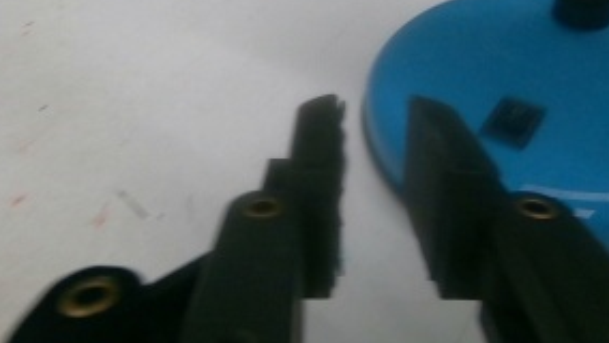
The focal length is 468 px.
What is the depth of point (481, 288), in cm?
7.7
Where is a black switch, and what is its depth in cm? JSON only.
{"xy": [511, 121], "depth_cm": 15.8}
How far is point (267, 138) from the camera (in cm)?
20.4
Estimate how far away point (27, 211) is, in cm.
19.1
